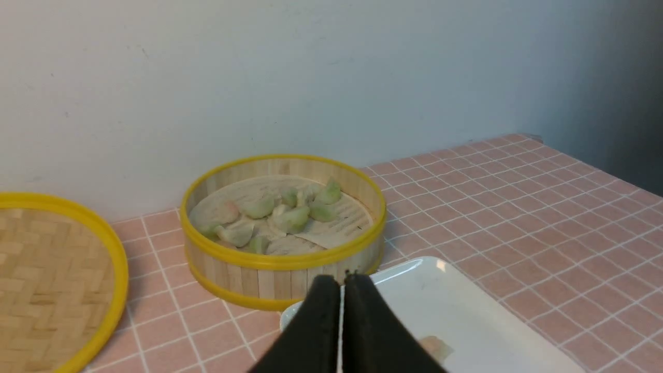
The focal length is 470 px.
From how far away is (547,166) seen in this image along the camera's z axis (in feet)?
2.89

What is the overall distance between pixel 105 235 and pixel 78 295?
76 mm

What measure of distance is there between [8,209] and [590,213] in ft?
2.64

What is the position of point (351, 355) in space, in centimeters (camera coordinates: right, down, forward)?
(0.4, 3.4, 9.8)

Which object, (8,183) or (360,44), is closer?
(8,183)

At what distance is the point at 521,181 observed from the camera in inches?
32.35

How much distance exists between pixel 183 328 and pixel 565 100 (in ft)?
3.08

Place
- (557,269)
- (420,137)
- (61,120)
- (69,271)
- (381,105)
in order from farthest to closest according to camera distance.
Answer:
(420,137), (381,105), (557,269), (61,120), (69,271)

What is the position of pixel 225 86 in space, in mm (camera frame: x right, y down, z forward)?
(-151, -147, 650)

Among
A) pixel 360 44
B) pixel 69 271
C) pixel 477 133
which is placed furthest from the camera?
pixel 477 133

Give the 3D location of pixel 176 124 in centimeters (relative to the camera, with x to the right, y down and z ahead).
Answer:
(-21.5, -9.3, 64.0)

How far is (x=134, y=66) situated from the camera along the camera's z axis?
58.0 cm

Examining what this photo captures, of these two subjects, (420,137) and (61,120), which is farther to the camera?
(420,137)

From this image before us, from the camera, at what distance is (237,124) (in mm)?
685

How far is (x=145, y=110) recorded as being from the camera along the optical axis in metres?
0.61

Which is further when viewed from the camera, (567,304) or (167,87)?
(167,87)

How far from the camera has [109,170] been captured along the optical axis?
0.62m

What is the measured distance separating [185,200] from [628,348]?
529 mm

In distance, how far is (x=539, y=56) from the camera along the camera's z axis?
94.0cm

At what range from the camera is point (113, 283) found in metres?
0.51

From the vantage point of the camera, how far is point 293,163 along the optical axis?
714 mm

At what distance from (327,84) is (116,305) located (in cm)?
43.3

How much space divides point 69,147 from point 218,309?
0.921 feet
